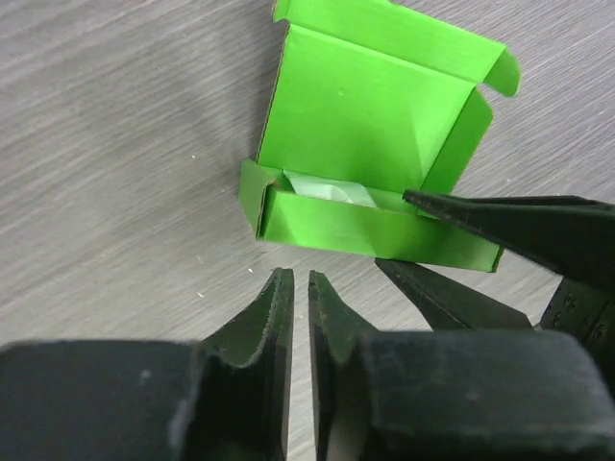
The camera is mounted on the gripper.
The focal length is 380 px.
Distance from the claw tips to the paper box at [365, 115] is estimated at 124 mm.
